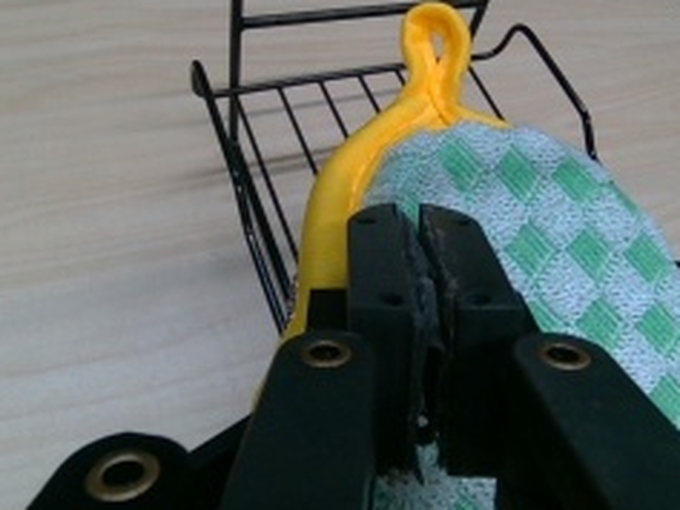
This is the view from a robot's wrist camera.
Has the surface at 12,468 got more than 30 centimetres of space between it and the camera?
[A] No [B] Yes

A

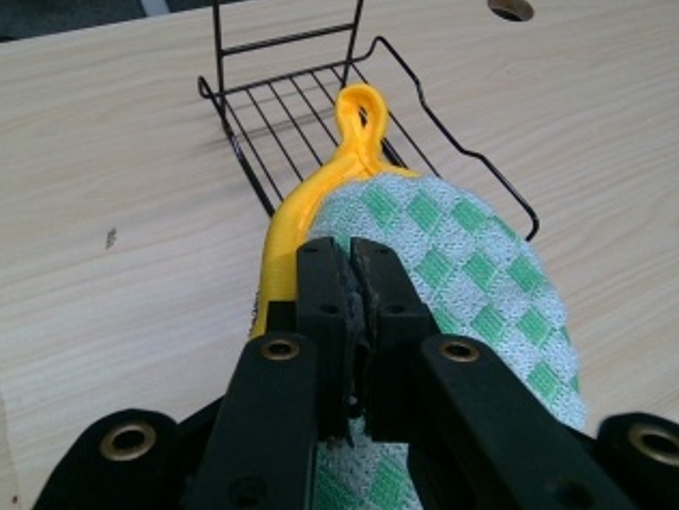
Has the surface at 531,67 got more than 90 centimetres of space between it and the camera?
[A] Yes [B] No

B

